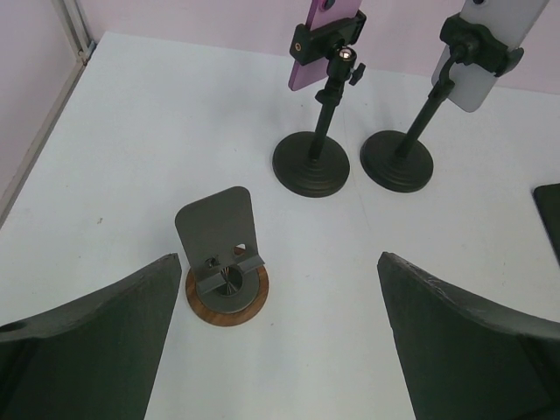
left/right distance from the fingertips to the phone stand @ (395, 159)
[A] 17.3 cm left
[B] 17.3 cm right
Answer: [B] 17.3 cm right
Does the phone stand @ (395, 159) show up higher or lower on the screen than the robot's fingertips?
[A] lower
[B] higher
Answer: [B] higher
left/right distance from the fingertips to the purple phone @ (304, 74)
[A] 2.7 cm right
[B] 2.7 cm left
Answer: [A] 2.7 cm right
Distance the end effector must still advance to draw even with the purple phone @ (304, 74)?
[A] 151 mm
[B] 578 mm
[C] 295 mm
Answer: [C] 295 mm
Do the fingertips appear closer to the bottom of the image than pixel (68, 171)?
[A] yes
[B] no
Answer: [A] yes
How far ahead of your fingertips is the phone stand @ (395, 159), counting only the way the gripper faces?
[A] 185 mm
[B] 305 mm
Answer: [B] 305 mm
